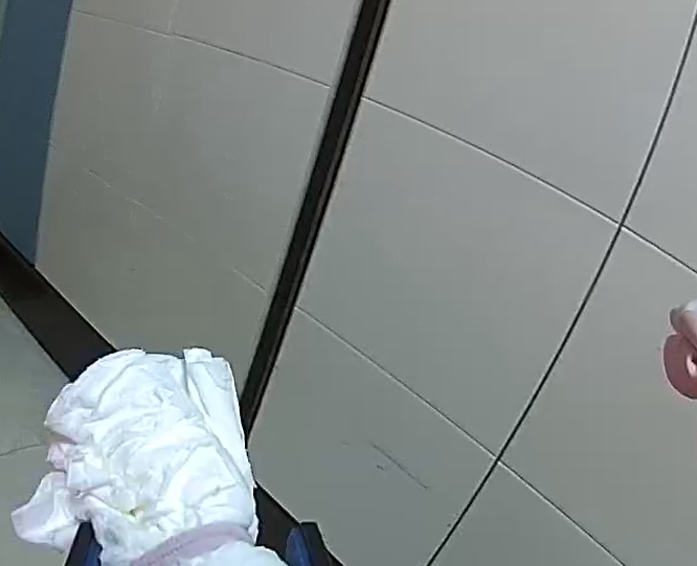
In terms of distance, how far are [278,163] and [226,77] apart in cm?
17.4

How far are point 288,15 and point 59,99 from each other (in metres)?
0.662

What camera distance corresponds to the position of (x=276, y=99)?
89.2cm

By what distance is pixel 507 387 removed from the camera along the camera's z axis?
73.0cm

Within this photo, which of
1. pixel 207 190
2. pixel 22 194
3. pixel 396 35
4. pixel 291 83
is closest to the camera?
pixel 396 35

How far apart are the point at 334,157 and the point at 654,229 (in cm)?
42.2

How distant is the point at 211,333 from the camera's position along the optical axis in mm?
1044

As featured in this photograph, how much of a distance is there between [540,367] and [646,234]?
19.3 cm

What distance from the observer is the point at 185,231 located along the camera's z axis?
1.049 meters

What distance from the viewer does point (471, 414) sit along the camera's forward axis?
76.3 centimetres

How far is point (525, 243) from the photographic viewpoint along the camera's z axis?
70.1 centimetres

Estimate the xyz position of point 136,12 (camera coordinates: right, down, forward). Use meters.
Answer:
(-0.357, -0.508, 1.058)

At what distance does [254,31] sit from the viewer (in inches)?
35.37

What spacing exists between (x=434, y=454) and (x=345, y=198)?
0.349 meters

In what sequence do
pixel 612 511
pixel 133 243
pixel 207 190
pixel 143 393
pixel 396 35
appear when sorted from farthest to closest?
1. pixel 133 243
2. pixel 207 190
3. pixel 396 35
4. pixel 612 511
5. pixel 143 393

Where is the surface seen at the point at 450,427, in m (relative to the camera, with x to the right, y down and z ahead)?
(0.131, 0.174, 0.781)

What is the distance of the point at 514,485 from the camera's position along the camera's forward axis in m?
0.733

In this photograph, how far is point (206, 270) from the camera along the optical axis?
103.3 centimetres

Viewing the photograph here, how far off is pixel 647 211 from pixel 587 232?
7.2 centimetres

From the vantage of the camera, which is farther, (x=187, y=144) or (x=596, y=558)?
(x=187, y=144)

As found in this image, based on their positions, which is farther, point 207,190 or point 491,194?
point 207,190

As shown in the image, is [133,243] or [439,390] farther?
[133,243]

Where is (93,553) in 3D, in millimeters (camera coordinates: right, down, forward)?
(-41, 44, 93)
